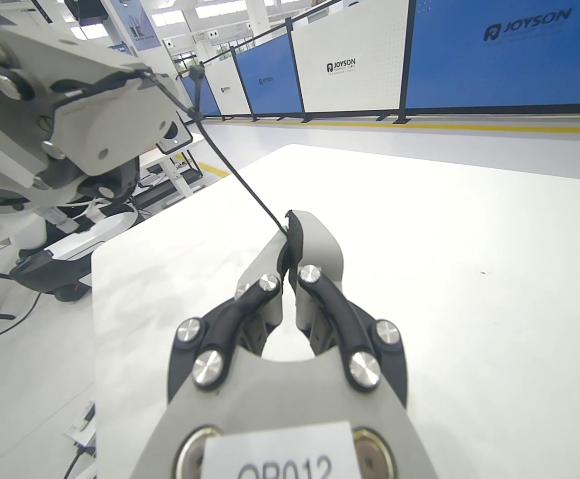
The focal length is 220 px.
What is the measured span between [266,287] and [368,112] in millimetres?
2752

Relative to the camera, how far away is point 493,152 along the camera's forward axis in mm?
1373

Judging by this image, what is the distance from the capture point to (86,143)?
0.085m

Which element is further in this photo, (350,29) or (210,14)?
(210,14)

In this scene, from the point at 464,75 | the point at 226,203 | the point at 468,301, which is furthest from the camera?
the point at 464,75

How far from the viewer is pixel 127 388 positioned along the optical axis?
202 mm

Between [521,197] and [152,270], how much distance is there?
0.552m

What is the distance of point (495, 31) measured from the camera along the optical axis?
55.29 inches

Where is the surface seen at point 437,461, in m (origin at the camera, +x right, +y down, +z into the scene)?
(0.093, 0.150, 0.130)

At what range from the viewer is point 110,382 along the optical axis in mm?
209

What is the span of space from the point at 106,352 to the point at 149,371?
74 millimetres

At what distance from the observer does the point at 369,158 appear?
45.0cm

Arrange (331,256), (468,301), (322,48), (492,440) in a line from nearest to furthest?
(331,256)
(492,440)
(468,301)
(322,48)

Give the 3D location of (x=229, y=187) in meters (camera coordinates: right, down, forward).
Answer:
(-0.158, -0.104, 0.507)

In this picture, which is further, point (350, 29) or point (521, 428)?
point (350, 29)

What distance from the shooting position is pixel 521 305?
0.184 metres

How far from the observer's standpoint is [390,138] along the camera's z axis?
6.081 feet

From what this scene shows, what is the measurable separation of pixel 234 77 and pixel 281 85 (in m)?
1.112

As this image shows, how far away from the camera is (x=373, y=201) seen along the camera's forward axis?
0.340m

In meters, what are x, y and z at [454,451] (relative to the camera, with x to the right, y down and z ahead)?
(0.105, 0.145, 0.132)

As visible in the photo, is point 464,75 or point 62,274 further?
point 464,75

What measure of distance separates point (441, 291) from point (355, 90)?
8.758 ft

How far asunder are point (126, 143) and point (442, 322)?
27.0 centimetres
